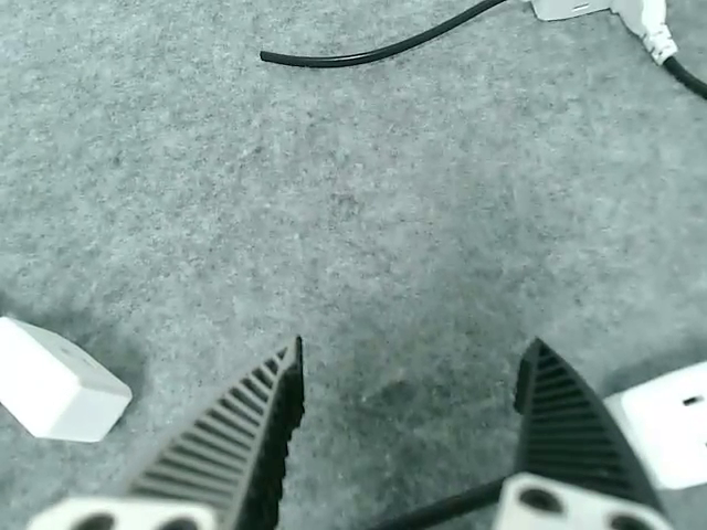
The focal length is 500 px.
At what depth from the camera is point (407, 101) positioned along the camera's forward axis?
0.228 metres

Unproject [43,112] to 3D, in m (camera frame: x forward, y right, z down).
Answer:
(0.251, -0.154, -0.078)

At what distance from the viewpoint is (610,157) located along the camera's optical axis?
0.203 meters

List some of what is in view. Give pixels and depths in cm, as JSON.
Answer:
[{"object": "socket", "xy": [674, 432], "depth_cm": 14.1}]

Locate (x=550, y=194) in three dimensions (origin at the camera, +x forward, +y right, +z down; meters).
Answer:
(0.199, 0.080, -0.029)

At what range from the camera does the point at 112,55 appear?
26.3cm

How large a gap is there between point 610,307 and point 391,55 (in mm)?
151

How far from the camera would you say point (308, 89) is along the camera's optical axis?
23.7cm

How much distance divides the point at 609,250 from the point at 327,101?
13.7cm

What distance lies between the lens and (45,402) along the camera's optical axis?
153mm

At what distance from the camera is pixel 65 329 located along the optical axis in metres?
0.199

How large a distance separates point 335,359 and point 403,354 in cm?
2.5

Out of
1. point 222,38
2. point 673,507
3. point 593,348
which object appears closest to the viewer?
point 673,507

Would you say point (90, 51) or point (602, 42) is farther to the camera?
point (90, 51)

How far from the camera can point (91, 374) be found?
16.7 cm

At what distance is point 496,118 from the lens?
218 millimetres

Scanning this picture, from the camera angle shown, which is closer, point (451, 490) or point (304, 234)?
point (451, 490)

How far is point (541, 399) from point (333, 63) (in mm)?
193
